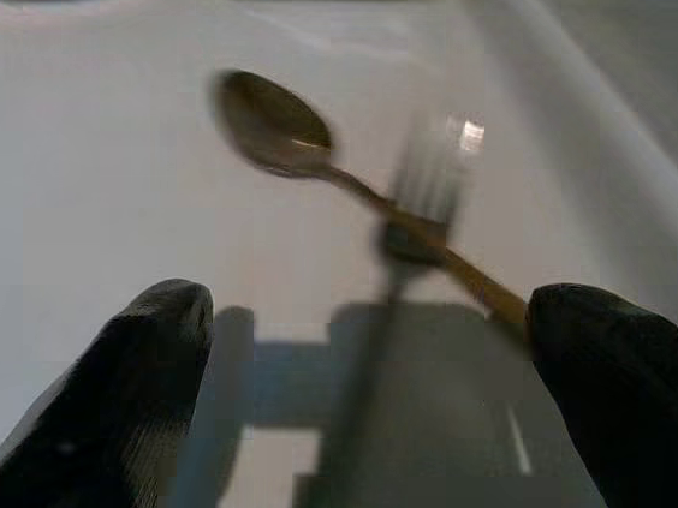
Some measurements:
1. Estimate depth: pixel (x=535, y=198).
~163 mm
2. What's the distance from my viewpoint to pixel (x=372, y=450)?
~106 mm
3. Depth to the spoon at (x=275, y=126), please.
~178 mm
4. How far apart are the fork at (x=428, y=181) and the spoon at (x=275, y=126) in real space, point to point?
~59 mm
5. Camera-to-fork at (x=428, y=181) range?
~167 mm
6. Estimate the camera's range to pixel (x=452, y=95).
~209 mm
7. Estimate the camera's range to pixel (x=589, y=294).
~90 mm
